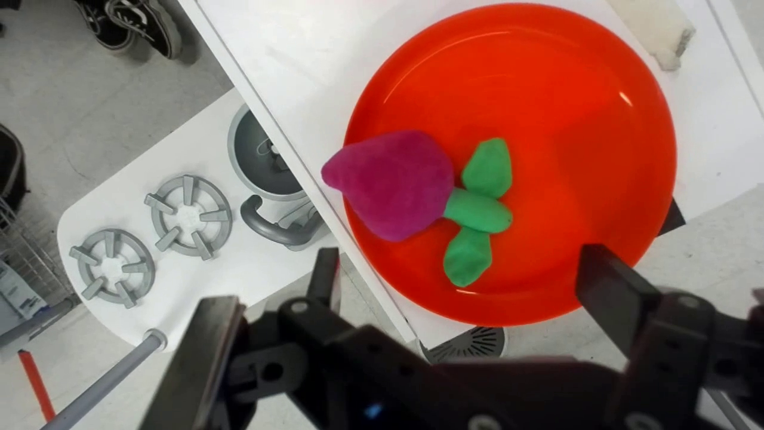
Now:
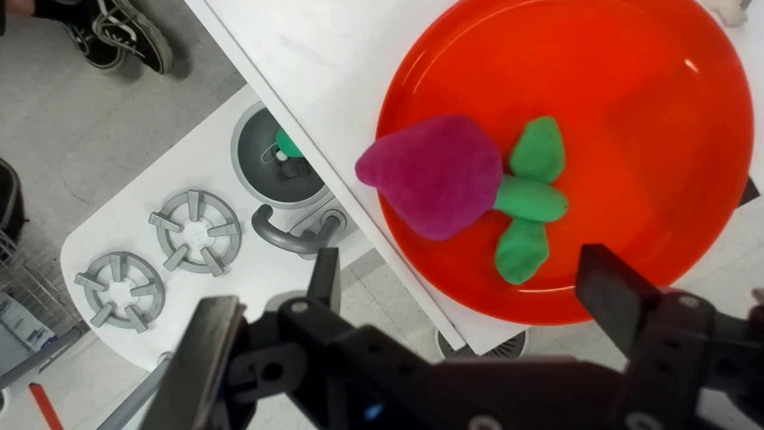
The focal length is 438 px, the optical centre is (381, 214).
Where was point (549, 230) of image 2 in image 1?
[493, 240]
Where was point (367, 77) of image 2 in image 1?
[342, 90]
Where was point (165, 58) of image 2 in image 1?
[173, 43]
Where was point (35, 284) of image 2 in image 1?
[31, 254]
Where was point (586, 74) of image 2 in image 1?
[536, 103]
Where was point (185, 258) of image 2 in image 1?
[176, 240]
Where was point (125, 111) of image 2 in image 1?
[131, 92]
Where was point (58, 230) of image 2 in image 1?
[58, 203]
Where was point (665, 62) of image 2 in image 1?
[605, 98]
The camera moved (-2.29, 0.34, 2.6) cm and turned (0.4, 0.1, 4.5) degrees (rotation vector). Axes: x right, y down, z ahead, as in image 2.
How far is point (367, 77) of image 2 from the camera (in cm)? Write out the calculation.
Match in image 1: (342, 90)
Lens distortion: small
With the camera's turn undone = (342, 90) rotated by (-0.4, -0.1, -4.5) degrees = (332, 97)
Shift in x = 332 - 367 = -35 px
Pixels from centre = 332 - 381 = -49 px
Depth = (focal length · move right - pixels from centre · move ahead) / shift = (438 · (-2.29) - (-49) · 2.6) / (-35) = (-1003.02 - (-127.4)) / (-35) = -875.62 / (-35) = 25.0 cm
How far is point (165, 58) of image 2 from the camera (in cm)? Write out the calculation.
Match in image 1: (173, 43)
Lens distortion: small
With the camera's turn undone = (173, 43) rotated by (-0.4, -0.1, -4.5) degrees = (160, 63)
Shift in x = 160 - 165 = -5 px, too small to triangulate
Depth by eye ≈ 98.6 cm
